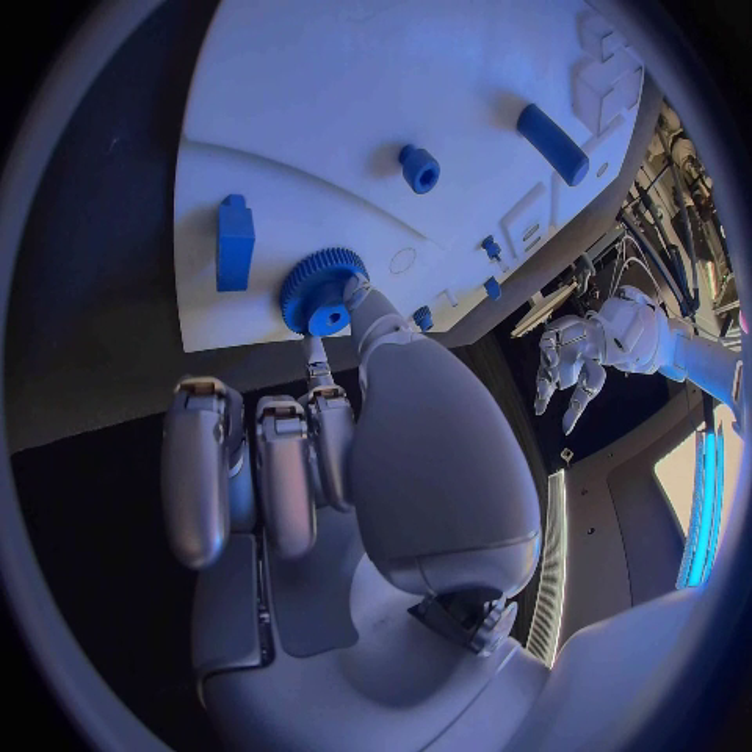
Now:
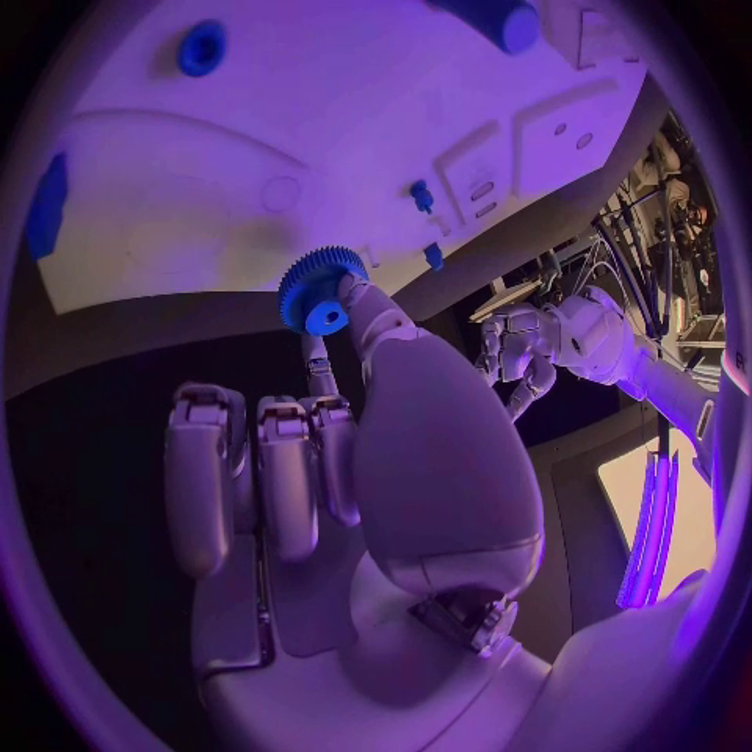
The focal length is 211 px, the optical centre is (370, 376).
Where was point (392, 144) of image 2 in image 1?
[476, 217]
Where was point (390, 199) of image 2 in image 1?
[468, 253]
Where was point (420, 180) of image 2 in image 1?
[489, 236]
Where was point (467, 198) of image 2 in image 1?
[520, 240]
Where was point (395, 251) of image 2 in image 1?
[464, 290]
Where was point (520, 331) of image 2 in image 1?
[571, 341]
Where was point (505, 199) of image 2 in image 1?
[546, 231]
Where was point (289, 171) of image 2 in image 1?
[411, 243]
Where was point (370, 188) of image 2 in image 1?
[457, 248]
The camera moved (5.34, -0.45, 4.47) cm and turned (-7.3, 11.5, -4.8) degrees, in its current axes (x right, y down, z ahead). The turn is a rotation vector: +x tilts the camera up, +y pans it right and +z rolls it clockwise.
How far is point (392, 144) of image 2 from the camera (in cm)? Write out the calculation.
In image 1: (476, 217)
Lens distortion: too large to triangulate
Depth by eye ≈ 9.6 cm
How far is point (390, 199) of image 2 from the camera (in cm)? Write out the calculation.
In image 1: (468, 253)
Lens distortion: too large to triangulate
Depth by eye ≈ 14.2 cm
